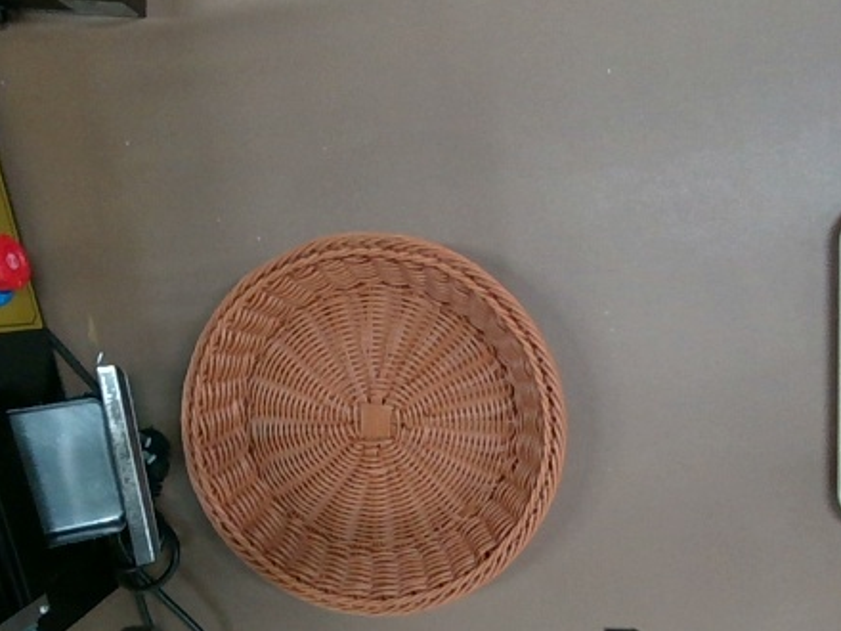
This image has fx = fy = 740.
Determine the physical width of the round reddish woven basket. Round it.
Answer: Roughly 0.29 m
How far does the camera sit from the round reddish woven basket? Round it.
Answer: Roughly 0.60 m
